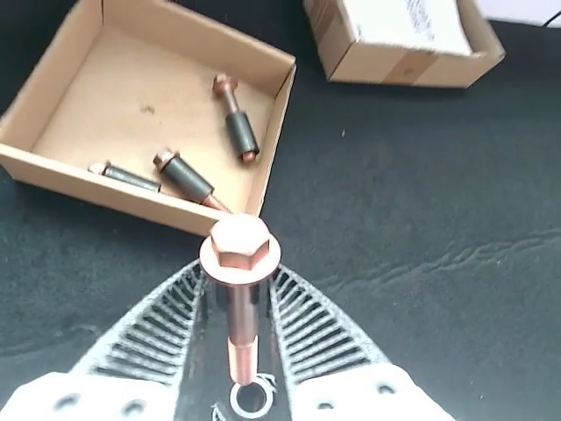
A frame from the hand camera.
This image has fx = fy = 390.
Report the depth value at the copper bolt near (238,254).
around 4.3 inches

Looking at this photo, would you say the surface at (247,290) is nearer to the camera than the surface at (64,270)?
yep

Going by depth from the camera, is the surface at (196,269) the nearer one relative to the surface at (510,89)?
yep

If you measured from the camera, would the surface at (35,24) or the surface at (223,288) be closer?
the surface at (223,288)

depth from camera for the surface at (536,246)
around 15.3 inches

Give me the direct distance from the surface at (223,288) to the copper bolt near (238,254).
around 0.4 inches

